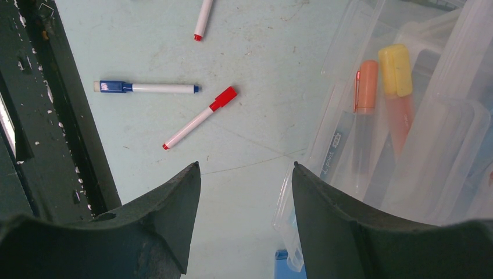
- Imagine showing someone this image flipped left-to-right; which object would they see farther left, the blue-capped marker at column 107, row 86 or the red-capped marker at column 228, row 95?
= the red-capped marker
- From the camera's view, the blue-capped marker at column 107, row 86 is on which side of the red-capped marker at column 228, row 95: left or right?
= left
